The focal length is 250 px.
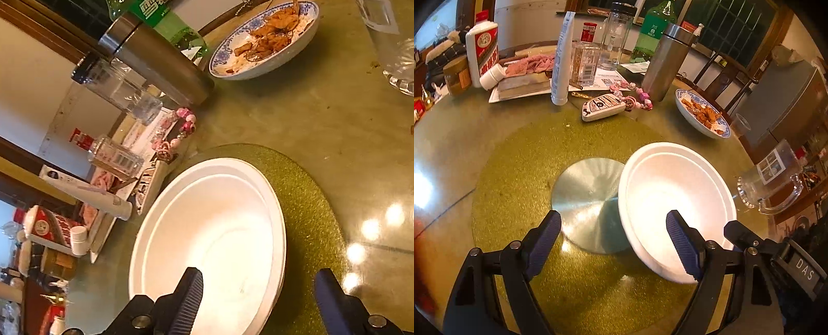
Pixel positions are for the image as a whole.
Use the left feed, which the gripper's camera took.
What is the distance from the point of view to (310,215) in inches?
6.99

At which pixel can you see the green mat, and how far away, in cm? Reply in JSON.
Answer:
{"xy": [312, 212], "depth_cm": 17.7}

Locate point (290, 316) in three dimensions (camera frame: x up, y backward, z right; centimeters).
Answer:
(-10.6, -14.9, 5.6)

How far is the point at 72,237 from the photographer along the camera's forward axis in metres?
0.448

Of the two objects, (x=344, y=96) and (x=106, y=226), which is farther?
(x=106, y=226)

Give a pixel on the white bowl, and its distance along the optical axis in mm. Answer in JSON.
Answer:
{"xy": [210, 254], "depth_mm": 214}

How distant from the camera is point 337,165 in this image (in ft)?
0.647

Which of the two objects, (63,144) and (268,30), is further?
(63,144)

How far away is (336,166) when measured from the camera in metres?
0.197

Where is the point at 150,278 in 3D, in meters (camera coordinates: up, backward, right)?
(-0.094, -0.200, -0.053)

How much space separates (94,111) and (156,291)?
167.0 cm

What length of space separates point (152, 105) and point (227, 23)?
0.310 m

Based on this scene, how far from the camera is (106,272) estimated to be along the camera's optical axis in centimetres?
39.1

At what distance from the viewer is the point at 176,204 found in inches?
8.53

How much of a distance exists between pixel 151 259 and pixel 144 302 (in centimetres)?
12.5

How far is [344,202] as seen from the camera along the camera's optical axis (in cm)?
17.7

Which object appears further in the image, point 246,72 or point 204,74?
point 204,74

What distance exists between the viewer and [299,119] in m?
0.253

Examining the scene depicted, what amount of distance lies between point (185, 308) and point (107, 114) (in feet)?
5.728
